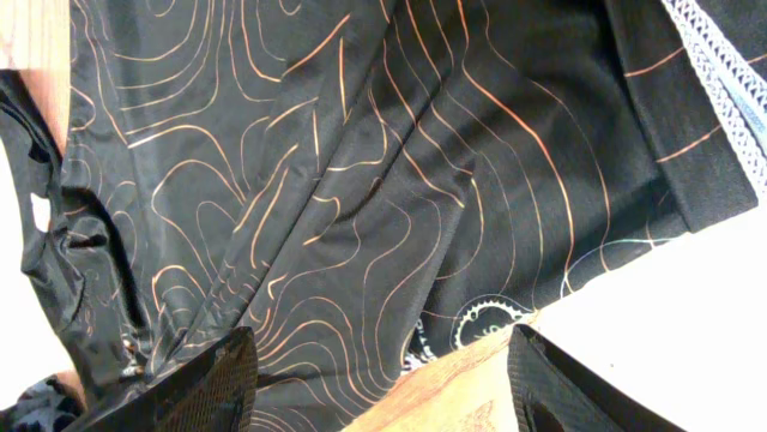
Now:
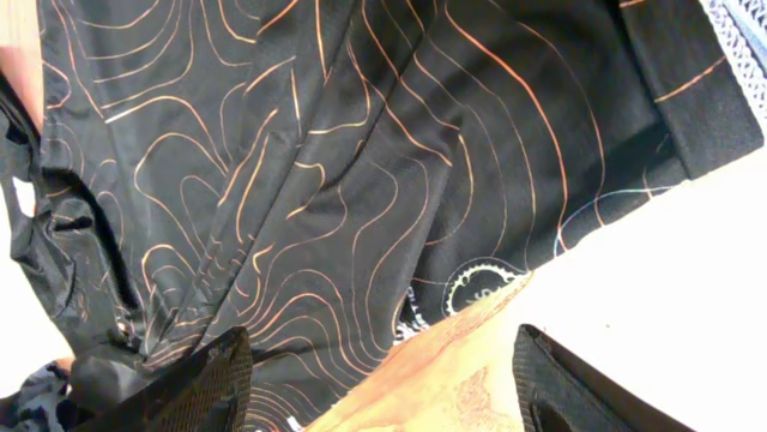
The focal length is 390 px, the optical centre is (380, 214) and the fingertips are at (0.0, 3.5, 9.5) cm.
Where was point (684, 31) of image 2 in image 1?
[684, 101]
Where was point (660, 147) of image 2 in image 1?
[662, 201]
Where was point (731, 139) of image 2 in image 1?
[727, 200]
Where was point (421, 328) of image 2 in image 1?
[428, 359]
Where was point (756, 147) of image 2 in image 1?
[751, 207]
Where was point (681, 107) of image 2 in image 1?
[681, 168]
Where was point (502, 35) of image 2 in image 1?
[515, 91]
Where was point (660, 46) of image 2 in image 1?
[662, 112]
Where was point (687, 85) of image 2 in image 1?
[686, 149]
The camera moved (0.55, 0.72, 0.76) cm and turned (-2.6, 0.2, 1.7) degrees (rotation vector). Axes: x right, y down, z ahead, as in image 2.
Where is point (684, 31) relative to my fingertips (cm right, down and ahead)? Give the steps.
Same point in image 1: (684, 101)
Lens distortion: small
Without the rotation = (684, 101) rotated by (2.6, -0.2, -1.7) degrees = (683, 73)
Parallax in y = 73 - 31 = 42 px
Pixels from centre = 73 - 214 = -141 px
Depth = (focal length * move down - pixels from centre * move ahead) / parallax = (390 * 0.72 - (-141) * 0.76) / 42 = (280.8 - (-107.16)) / 42 = 387.96 / 42 = 9.2 cm
Right of the camera = (x - centre x) * depth / focal length = (684 - 380) * 9.2 / 390 = 7.2 cm
Down from the camera = (y - centre y) * depth / focal length = (31 - 214) * 9.2 / 390 = -4.3 cm
From the fingertips = (right, down, depth) - fingertips = (7.2, -4.3, 9.2) - (0.0, 3.5, 9.5) = (7.2, -7.8, -0.3) cm
Would closing now pinch that exact spot? no
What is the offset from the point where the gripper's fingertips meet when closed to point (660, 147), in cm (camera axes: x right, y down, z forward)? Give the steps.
Same point in image 1: (662, 201)
Lens distortion: small
Without the rotation = (662, 201) rotated by (2.6, -0.2, -1.7) degrees = (660, 175)
Parallax in y = 175 - 147 = 28 px
Pixels from centre = 175 - 214 = -39 px
Depth = (focal length * move down - pixels from centre * move ahead) / parallax = (390 * 0.72 - (-39) * 0.76) / 28 = (280.8 - (-29.64)) / 28 = 310.44 / 28 = 11.1 cm
Right of the camera = (x - centre x) * depth / focal length = (660 - 380) * 11.1 / 390 = 8.0 cm
Down from the camera = (y - centre y) * depth / focal length = (147 - 214) * 11.1 / 390 = -1.9 cm
From the fingertips = (right, down, depth) - fingertips = (8.0, -1.9, 11.1) - (0.0, 3.5, 9.5) = (8.0, -5.4, 1.6) cm
Would closing now pinch that exact spot? no
